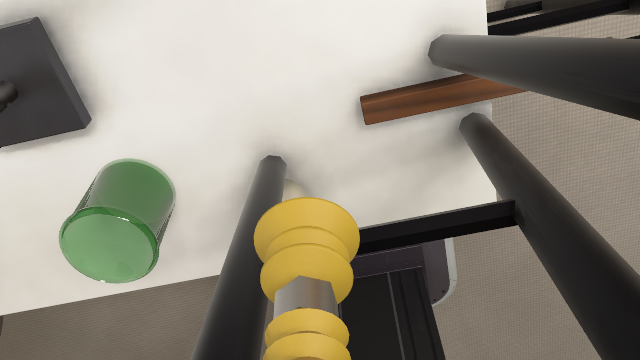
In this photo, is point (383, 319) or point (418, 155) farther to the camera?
point (383, 319)

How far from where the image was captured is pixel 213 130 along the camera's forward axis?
2.020 feet

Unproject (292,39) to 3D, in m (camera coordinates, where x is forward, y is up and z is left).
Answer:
(0.558, 0.149, 0.029)

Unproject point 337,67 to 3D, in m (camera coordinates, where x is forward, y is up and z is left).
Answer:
(0.576, 0.123, -0.019)

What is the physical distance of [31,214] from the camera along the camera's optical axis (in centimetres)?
67.7

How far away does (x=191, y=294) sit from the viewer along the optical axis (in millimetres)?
1786

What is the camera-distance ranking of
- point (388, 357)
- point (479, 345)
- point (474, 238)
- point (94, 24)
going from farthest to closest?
point (479, 345), point (474, 238), point (388, 357), point (94, 24)

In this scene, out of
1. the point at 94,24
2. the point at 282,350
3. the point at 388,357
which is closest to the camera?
the point at 282,350

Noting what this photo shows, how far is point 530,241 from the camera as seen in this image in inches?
12.33

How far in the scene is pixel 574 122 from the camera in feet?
4.768

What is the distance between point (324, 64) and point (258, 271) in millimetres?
305

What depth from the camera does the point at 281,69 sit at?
0.576m

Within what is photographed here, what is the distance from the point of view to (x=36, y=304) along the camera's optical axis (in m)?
0.766

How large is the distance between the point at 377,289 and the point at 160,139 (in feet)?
2.825

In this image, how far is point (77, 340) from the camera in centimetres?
190.2

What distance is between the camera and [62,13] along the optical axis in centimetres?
53.9

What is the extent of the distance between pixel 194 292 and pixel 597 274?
167.3 centimetres

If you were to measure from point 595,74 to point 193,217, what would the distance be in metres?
0.540

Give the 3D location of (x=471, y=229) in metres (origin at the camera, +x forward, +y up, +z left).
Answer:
(0.360, -0.034, -0.104)

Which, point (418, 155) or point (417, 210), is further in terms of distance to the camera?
point (417, 210)

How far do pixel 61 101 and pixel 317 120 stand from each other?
0.908 feet

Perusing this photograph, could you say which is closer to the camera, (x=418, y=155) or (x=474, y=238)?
(x=418, y=155)

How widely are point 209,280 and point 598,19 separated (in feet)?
4.473
